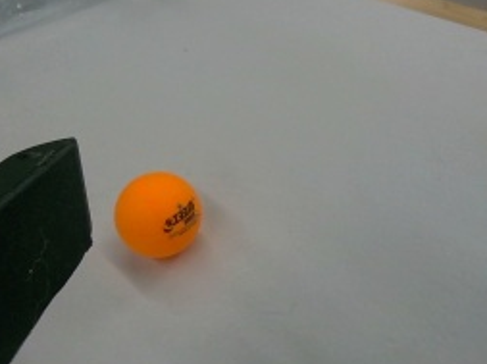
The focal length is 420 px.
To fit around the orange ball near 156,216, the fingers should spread 4.0 cm.
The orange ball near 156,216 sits 18.2 cm from the camera.
